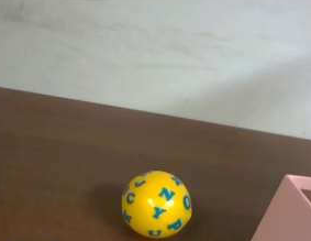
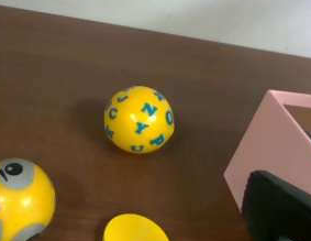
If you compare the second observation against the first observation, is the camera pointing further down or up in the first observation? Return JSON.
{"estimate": "up"}
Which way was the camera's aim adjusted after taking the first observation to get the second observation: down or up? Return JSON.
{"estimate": "down"}
